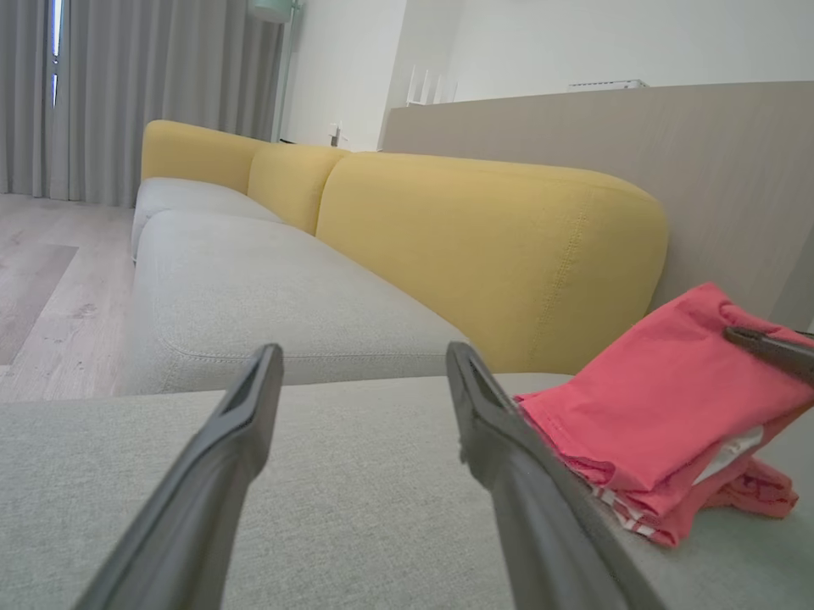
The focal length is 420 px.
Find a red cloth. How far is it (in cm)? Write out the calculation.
Position in the image: (676, 390)
Edge pixels: (638, 323), (757, 511)
Span in the image = sqrt((757 - 638)^2 + (511 - 323)^2) = 222 px
Actual span ≈ 18.6 cm
Depth = focal length * actual span / span in the image = 420 * 18.6 / 222 = 35.2 cm
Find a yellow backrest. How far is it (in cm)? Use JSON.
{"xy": [521, 244], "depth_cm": 74.4}
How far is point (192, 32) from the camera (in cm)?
289.1
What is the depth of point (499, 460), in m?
0.075
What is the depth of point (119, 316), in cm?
131.6
